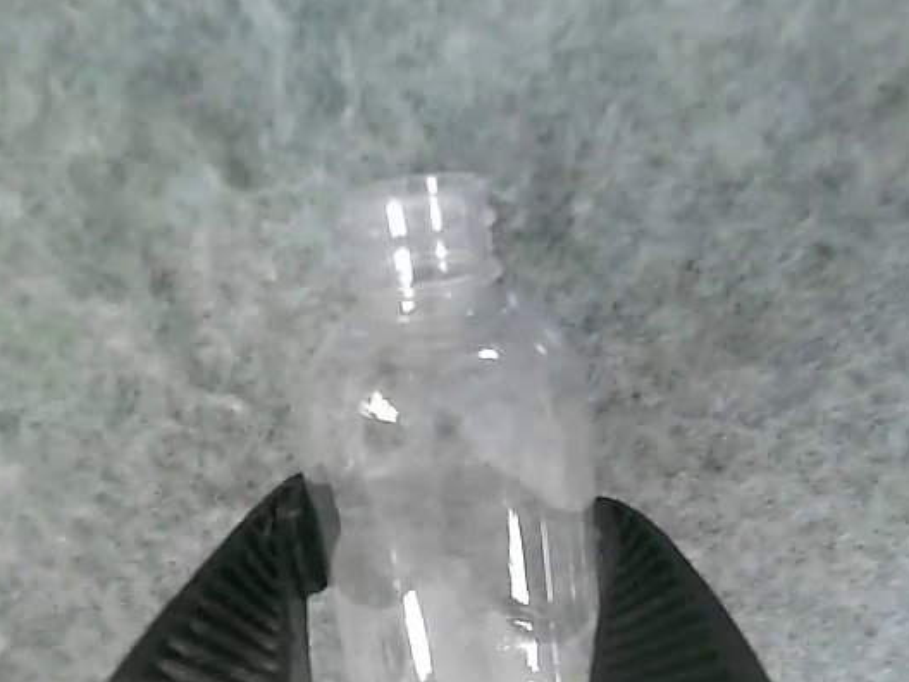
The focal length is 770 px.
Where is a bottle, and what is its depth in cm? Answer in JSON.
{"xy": [453, 469], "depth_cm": 12.7}
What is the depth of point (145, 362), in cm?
12.9
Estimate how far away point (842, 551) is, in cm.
14.8
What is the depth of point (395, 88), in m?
0.114
